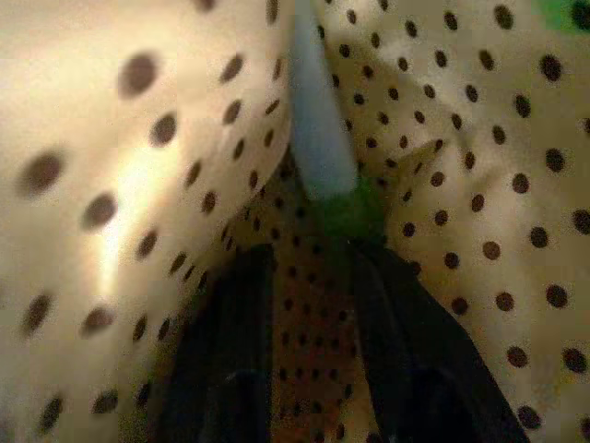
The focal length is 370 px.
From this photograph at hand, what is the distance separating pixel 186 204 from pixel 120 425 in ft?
0.132

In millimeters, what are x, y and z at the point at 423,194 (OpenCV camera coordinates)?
(36, -7, 98)

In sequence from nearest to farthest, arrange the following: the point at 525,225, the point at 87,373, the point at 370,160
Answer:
the point at 87,373 → the point at 525,225 → the point at 370,160

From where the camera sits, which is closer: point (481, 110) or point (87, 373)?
point (87, 373)

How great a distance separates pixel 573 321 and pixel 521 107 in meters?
0.046

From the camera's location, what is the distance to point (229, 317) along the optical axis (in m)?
0.069

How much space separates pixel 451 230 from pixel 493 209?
0.035 ft

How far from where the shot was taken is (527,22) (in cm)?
7.3

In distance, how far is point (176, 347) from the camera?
0.069 meters

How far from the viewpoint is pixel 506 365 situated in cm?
7.6

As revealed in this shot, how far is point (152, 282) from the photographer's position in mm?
64

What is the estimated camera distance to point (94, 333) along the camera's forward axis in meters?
0.057

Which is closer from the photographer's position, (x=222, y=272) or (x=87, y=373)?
(x=87, y=373)

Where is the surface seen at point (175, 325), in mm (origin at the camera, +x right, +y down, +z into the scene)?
(-22, 20, 70)

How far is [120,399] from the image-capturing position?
0.204 feet

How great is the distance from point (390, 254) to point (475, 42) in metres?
0.052

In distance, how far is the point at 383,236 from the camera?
0.354 ft

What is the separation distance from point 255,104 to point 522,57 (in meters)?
0.057

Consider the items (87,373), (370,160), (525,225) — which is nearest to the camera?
(87,373)

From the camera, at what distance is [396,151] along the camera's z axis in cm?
10.6

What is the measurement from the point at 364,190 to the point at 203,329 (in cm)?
6.2

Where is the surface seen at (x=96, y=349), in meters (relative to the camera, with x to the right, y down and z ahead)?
(-0.031, 0.020, 0.057)
